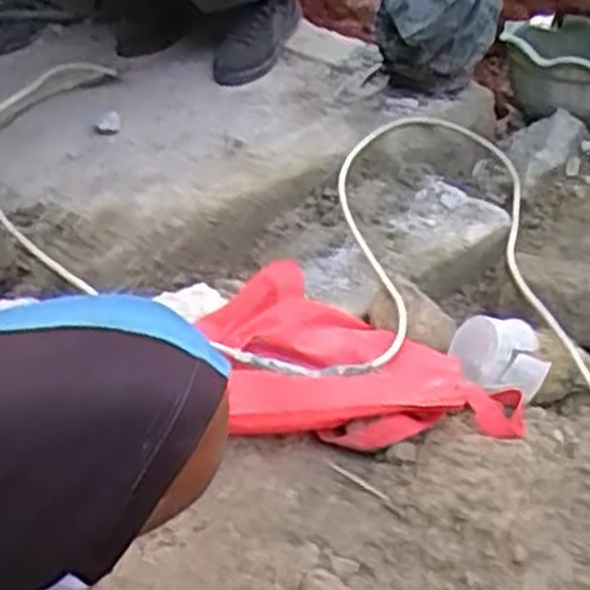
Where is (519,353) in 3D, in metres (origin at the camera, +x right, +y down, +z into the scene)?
(0.258, 0.067, 1.029)

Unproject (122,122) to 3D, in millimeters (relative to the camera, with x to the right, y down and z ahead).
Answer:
(-280, -281, 1528)

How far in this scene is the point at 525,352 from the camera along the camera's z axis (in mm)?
1031

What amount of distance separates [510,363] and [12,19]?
1437mm

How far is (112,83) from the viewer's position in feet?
5.521

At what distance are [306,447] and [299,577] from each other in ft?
0.498

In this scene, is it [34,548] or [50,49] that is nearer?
[34,548]

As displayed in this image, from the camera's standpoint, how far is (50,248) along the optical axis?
1.194 metres

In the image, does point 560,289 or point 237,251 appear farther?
point 237,251

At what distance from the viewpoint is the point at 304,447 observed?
0.936 m

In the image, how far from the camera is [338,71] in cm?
158.2

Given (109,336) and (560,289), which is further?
(560,289)

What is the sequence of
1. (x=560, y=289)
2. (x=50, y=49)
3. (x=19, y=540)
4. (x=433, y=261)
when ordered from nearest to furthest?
(x=19, y=540), (x=560, y=289), (x=433, y=261), (x=50, y=49)

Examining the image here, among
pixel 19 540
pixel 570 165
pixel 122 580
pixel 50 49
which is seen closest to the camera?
pixel 19 540

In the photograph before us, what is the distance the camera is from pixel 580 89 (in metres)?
1.445

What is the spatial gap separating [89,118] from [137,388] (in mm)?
1184

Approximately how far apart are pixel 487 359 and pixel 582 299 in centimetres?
15.0

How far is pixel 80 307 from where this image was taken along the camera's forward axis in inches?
18.50

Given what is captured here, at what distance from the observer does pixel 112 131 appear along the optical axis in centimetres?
151.7

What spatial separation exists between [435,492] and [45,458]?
19.19 inches

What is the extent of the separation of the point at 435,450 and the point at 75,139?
89.2 cm

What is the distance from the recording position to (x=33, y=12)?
6.651ft

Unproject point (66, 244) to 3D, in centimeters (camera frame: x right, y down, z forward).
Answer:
(-29.0, -6.4, 119.3)
